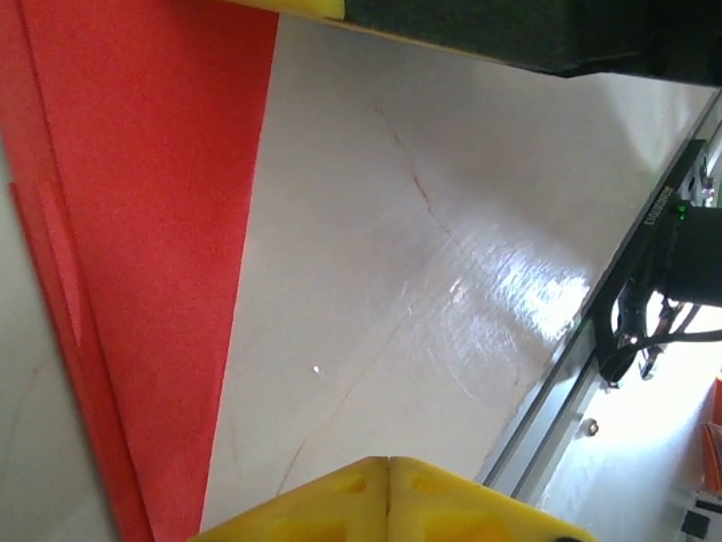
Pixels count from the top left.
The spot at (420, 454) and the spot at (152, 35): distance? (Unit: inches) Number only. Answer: 5.6
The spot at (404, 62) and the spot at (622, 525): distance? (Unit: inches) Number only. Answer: 16.2
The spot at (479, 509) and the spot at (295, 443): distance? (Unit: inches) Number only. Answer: 2.8
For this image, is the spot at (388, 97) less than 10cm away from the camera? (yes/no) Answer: No.
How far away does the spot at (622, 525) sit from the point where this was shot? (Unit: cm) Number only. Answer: 39.8
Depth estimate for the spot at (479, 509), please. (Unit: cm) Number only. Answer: 7.0
